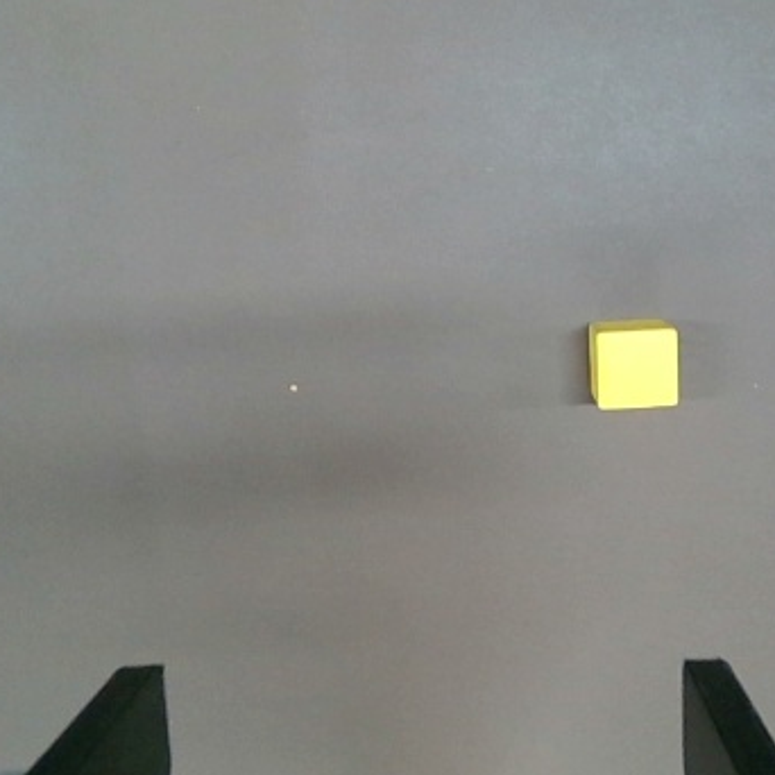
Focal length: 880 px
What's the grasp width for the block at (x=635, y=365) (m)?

0.055 meters

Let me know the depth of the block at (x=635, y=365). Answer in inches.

21.2 inches

